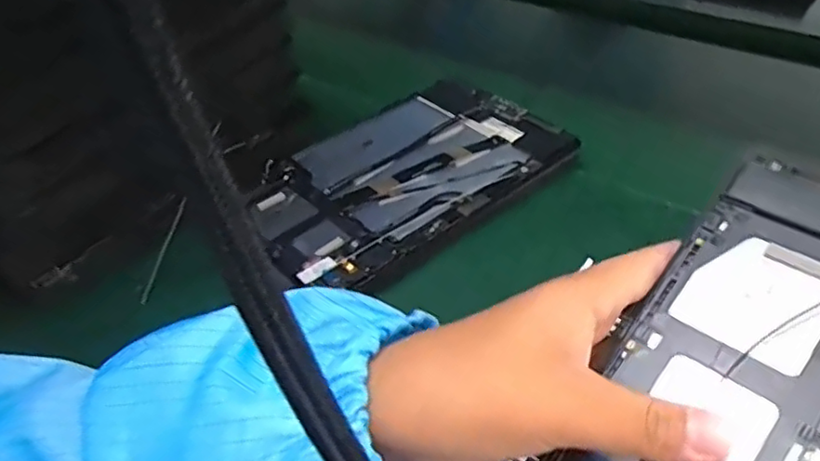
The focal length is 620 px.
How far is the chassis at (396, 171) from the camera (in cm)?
46.6
